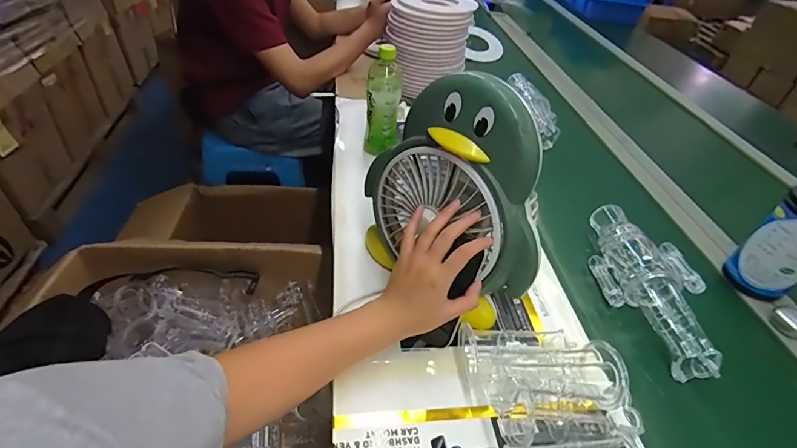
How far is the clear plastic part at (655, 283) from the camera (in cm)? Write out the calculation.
Endpoints: (591, 213), (721, 364)
Real size ≈ 30.0 cm
Size in the image = √((721 - 591)² + (364 - 213)²) = 199 px
Focal length ≈ 420 px
Depth = focal length · real size / size in the image = 420 · 30.0 / 199 = 63.3 cm
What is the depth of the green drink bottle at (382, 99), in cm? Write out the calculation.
Endpoints: (386, 43), (381, 153)
Real size ≈ 21.1 cm
Size in the image = √((386 - 381)² + (153 - 43)²) = 110 px
Depth = focal length · real size / size in the image = 420 · 21.1 / 110 = 80.6 cm
